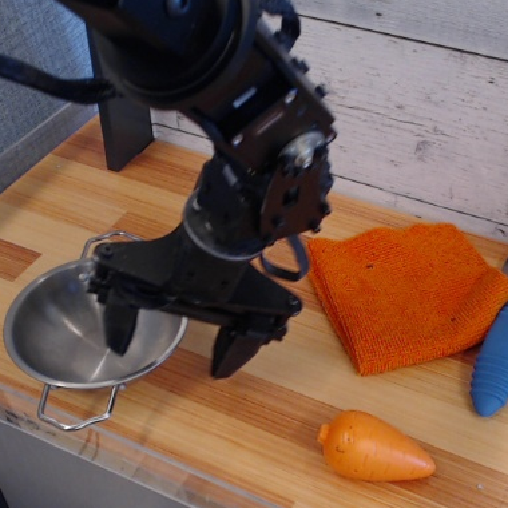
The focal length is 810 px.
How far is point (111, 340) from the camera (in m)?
0.414
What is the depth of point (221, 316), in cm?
40.6
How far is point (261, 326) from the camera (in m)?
0.404
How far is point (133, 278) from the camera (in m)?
0.388
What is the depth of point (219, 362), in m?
0.428
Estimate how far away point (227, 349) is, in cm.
41.6
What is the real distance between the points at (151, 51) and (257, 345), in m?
0.204
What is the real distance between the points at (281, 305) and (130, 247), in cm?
7.7
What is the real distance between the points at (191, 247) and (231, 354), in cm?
8.1
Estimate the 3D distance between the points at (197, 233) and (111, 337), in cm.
9.7
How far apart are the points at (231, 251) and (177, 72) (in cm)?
12.7
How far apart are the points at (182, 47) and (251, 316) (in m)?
0.198
